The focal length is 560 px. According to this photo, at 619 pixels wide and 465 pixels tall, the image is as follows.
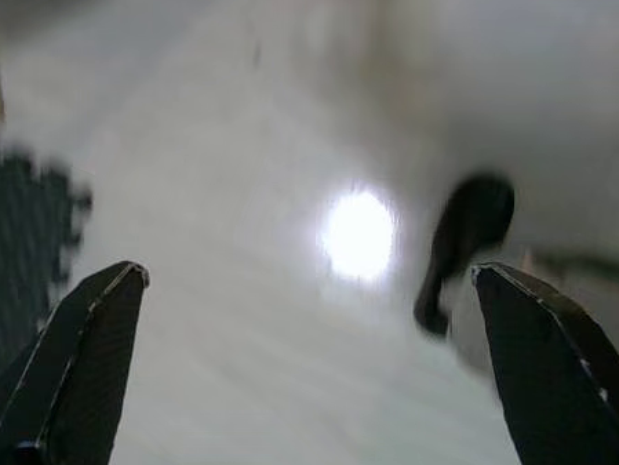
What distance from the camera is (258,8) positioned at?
0.63m

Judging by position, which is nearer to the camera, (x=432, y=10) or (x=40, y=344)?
(x=40, y=344)

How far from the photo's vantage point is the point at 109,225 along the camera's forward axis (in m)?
0.69

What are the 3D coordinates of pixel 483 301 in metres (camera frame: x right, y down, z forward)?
(0.035, 0.014, 0.117)

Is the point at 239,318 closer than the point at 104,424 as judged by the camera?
No

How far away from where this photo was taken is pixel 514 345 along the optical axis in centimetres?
10.1

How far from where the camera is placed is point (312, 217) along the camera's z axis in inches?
25.07

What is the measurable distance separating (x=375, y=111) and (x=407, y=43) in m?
0.08

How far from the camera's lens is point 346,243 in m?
0.63

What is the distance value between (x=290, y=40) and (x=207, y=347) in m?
0.37

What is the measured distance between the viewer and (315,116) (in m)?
0.62

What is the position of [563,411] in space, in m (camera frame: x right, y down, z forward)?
(0.037, 0.026, 0.084)

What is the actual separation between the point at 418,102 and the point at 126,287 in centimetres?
54.8

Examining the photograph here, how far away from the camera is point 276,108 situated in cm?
63.3

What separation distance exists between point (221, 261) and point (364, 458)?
277mm

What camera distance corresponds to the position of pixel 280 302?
2.142 ft

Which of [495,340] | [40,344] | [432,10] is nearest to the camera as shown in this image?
[40,344]

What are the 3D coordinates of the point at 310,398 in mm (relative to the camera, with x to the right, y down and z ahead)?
(1, 190, 655)

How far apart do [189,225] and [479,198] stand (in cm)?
32.9

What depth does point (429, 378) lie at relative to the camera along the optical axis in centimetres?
62.7

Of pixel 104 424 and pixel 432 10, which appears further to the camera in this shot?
pixel 432 10

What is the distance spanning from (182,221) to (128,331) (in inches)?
22.97

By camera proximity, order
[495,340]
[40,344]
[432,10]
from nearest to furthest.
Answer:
[40,344] → [495,340] → [432,10]
